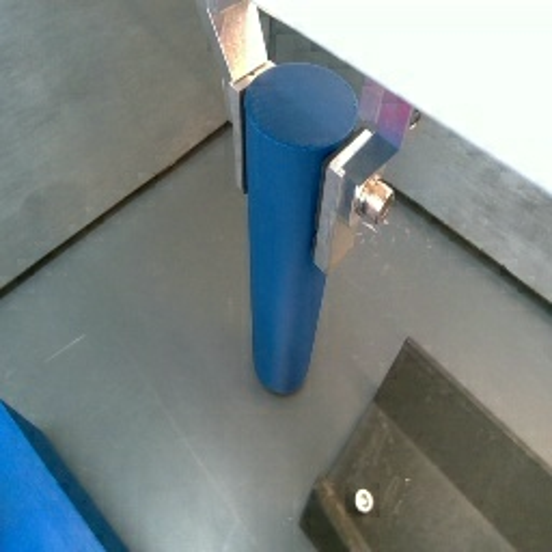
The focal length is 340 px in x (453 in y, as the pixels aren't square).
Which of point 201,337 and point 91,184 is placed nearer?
point 201,337

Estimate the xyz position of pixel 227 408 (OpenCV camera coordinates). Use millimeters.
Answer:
(-29, 67, 232)

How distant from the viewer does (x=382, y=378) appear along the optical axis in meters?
0.243

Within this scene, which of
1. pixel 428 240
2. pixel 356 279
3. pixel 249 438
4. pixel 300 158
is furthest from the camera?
pixel 428 240

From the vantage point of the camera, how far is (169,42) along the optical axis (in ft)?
1.080

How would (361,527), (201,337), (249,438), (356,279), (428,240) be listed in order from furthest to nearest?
(428,240) > (356,279) > (201,337) > (249,438) > (361,527)

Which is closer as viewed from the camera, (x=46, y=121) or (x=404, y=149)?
(x=46, y=121)

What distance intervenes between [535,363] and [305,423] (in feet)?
0.585

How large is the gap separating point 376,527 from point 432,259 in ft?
0.577

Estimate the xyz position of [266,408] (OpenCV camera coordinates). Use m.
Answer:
(-0.002, 0.067, 0.232)

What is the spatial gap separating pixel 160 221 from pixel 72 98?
0.105 meters

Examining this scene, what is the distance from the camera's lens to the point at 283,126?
122 mm

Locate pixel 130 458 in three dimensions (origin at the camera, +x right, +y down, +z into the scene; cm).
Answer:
(-8.9, 8.7, 21.6)

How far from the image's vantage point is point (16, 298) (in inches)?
10.59

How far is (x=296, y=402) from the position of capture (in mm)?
234

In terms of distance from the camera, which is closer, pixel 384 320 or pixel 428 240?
pixel 384 320

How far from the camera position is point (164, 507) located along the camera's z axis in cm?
20.3

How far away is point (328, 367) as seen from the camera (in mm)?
247

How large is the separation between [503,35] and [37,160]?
0.319 meters

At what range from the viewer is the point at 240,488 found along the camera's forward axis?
20.9 centimetres

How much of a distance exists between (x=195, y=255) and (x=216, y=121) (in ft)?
0.432

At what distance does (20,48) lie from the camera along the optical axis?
26.6 cm

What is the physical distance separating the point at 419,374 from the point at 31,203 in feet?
1.014
